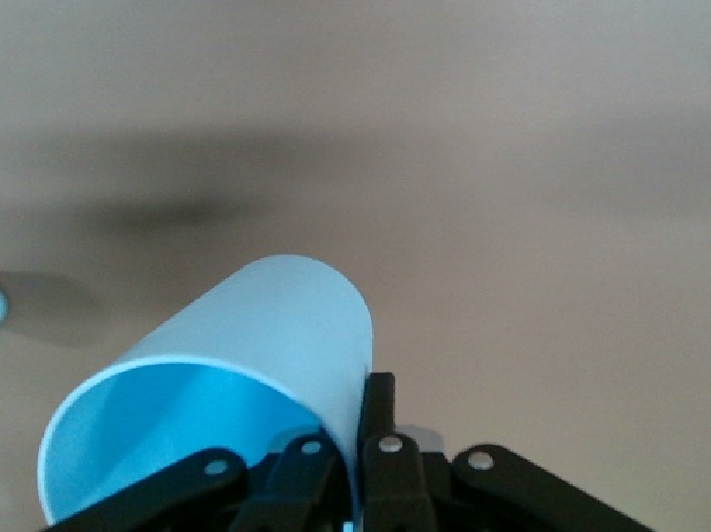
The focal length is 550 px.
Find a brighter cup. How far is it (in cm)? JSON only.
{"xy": [267, 358], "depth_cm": 11.7}
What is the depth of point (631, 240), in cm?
39.3
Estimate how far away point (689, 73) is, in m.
0.338
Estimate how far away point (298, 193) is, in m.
0.393
